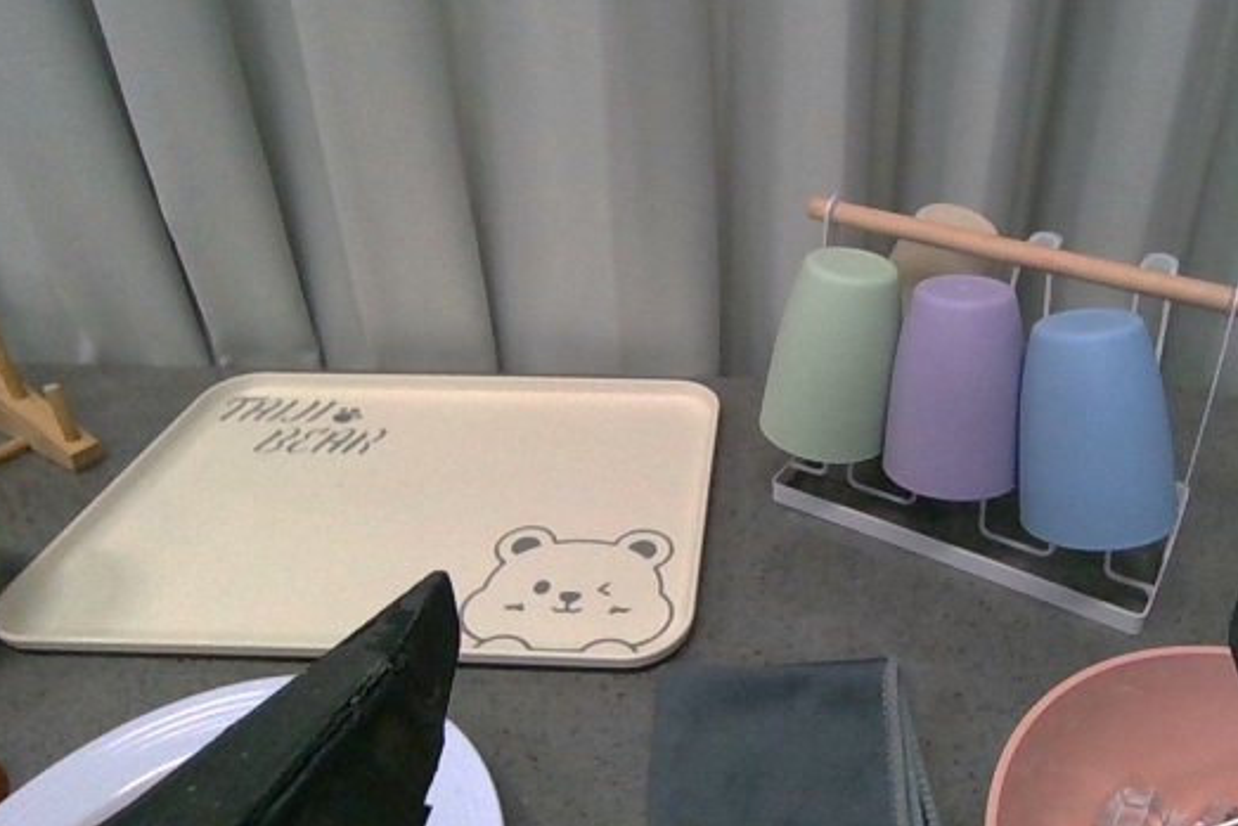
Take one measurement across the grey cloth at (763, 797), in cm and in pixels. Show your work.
Real span ≈ 12.3 cm
Opposite edges: (649, 802), (928, 792)
Span in pixels = √((928 - 649)² + (802 - 792)²) = 279 px
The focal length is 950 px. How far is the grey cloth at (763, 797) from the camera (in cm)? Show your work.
Depth = focal length · real span / span in pixels = 950 · 12.3 / 279 = 41.9 cm
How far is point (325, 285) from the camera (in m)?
0.735
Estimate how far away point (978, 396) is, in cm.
49.1
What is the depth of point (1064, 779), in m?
0.361
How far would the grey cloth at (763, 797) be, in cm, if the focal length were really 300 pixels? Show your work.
Depth = focal length · real span / span in pixels = 300 · 12.3 / 279 = 13.2 cm
